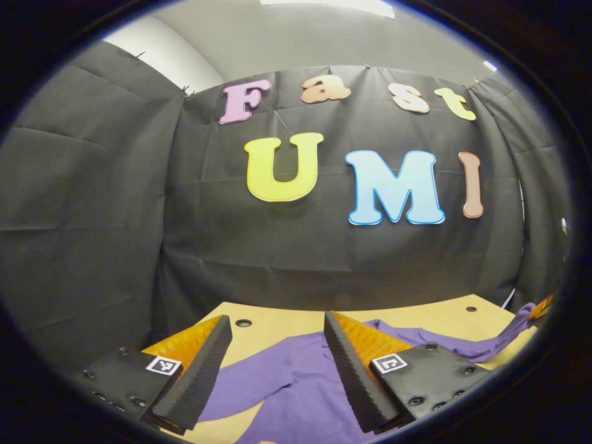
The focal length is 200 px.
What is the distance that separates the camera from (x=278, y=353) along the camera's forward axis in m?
0.405

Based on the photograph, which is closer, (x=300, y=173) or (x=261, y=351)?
(x=261, y=351)

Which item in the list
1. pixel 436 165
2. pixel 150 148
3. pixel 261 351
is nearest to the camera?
pixel 261 351

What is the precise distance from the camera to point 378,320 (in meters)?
0.542

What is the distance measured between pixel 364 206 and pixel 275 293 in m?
0.521

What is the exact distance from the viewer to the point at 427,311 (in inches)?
22.45

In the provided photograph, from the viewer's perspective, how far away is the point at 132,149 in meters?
0.687

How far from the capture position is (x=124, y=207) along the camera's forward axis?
0.672 metres

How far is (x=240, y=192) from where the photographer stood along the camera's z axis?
0.813 meters

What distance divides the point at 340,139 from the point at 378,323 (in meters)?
0.809

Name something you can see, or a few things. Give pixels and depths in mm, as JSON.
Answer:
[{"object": "pale wooden table", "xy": [278, 324], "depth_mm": 579}]

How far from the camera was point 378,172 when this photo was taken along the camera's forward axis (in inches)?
27.62

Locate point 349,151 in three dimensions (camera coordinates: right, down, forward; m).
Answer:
(0.223, -0.327, 0.743)

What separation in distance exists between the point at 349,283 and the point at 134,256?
0.995 m

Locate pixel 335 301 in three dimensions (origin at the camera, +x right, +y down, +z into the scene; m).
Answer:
(0.162, 0.351, 0.710)

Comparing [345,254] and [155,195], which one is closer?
[345,254]

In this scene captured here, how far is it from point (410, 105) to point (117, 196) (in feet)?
4.796

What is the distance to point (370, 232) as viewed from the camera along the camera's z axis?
2.298 feet
